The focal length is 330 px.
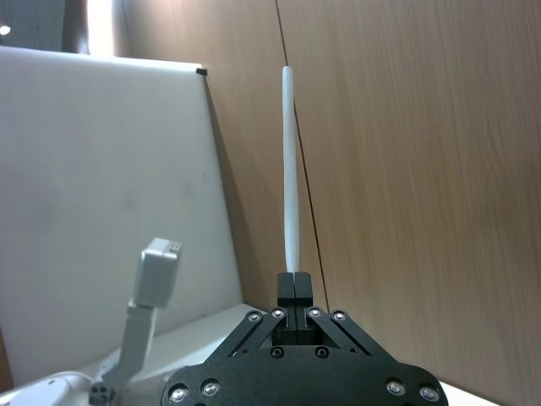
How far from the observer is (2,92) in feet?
2.190

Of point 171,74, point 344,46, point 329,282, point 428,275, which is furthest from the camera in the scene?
point 171,74

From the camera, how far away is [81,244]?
0.742m

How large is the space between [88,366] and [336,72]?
0.803 m

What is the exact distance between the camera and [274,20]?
65.3 cm

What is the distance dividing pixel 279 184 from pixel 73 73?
52.9cm

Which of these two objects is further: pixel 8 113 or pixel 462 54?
pixel 8 113

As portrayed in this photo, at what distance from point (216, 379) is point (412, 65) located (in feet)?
1.520

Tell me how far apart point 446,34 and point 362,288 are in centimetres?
40.8

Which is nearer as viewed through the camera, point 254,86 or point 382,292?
point 382,292

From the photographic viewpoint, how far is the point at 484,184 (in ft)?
1.296

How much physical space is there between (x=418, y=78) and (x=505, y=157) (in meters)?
0.150

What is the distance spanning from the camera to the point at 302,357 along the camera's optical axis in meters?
0.110

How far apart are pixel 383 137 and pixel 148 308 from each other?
1.331 feet

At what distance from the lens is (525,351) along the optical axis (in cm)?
39.4

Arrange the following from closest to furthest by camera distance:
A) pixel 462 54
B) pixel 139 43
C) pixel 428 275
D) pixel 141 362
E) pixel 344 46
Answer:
1. pixel 141 362
2. pixel 462 54
3. pixel 428 275
4. pixel 344 46
5. pixel 139 43

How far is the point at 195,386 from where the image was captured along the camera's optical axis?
3.90 inches

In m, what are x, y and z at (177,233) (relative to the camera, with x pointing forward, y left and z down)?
(0.874, 0.250, 0.079)

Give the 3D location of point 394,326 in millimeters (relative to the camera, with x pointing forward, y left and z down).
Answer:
(549, -203, 206)

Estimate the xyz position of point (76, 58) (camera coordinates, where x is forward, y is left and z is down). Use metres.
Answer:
(0.752, 0.448, -0.330)

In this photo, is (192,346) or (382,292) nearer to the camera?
(382,292)

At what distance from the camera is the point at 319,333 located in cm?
14.3

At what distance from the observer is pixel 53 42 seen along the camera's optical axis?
1537 millimetres
